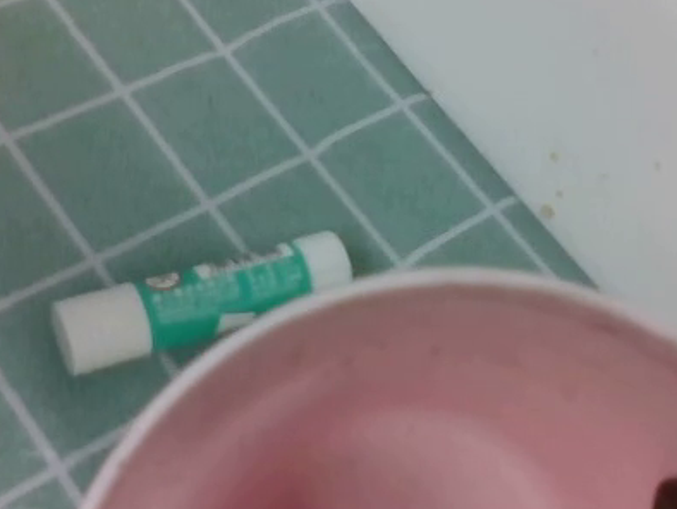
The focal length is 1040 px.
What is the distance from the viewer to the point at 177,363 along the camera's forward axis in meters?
0.303

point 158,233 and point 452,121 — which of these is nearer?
point 158,233

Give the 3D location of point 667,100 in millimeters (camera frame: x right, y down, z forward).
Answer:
(92, -43, 294)

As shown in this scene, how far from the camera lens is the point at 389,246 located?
1.143 feet

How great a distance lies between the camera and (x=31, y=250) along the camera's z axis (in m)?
0.315

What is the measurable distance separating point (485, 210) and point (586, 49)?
7.5 centimetres

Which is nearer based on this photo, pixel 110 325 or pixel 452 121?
pixel 110 325

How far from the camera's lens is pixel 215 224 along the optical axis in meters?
0.336

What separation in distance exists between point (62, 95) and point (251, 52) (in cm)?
7.1

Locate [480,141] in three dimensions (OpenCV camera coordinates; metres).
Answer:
(0.051, -0.040, 0.372)

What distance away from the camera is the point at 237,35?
384mm

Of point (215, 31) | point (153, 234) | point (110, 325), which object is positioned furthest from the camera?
point (215, 31)

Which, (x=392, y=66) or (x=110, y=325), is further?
(x=392, y=66)

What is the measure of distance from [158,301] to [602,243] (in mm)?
147

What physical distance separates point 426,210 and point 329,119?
0.049 m

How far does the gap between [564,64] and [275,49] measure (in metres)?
0.113

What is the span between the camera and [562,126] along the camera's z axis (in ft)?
1.094

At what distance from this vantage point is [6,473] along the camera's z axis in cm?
27.4

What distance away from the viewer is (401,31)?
1.246 feet

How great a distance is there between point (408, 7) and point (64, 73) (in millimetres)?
122

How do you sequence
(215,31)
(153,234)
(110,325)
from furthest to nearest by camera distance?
(215,31) > (153,234) > (110,325)

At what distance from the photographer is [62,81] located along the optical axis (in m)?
0.353

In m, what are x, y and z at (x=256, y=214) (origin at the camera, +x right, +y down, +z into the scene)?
(-0.027, -0.013, 0.343)
